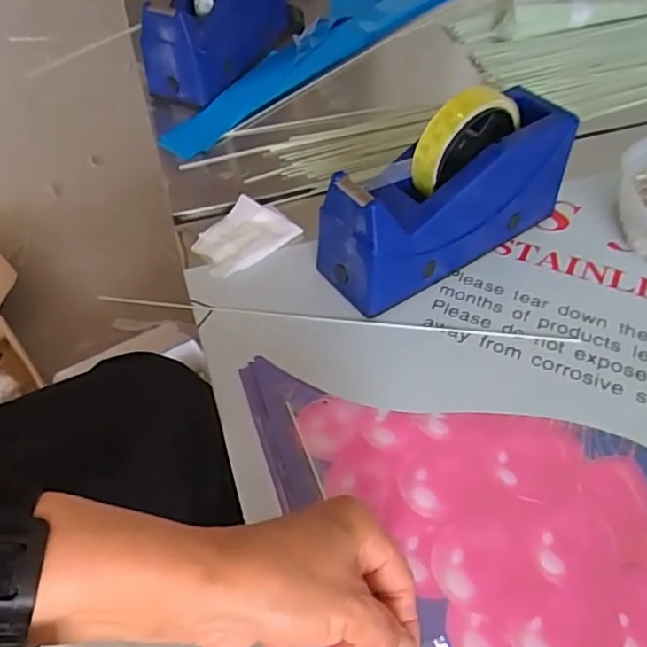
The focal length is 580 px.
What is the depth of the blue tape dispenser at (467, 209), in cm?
43.5
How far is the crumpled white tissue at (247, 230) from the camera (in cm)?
49.1
